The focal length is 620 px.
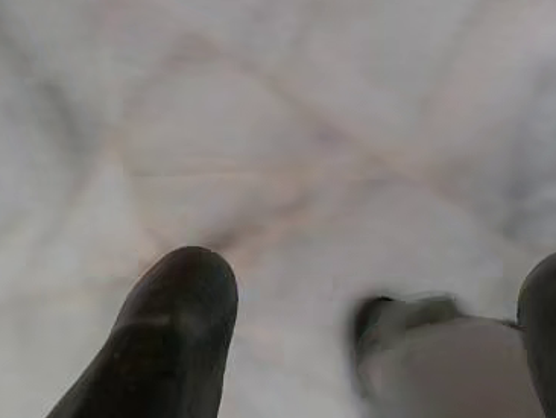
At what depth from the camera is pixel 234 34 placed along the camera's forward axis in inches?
25.96

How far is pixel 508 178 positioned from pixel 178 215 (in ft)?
1.128

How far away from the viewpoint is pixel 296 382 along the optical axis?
2.072 feet

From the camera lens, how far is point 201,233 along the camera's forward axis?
0.651 metres

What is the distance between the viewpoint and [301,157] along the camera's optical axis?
644 mm

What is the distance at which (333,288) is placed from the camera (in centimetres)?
63.3

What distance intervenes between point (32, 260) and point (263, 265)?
0.244 metres

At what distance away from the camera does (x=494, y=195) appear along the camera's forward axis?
62.5 cm

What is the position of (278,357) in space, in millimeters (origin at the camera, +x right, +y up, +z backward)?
(1, -155, -635)

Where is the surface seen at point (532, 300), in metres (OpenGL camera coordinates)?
(0.041, -0.015, -0.095)

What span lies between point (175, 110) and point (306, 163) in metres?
0.146

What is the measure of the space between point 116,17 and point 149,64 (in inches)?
2.38

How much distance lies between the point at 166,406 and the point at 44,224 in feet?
2.138

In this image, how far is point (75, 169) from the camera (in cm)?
67.0

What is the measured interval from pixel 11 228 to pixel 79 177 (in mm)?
92

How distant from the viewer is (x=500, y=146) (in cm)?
62.7

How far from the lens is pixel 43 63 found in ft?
2.231

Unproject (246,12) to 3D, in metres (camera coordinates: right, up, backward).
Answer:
(-0.031, 0.201, -0.659)
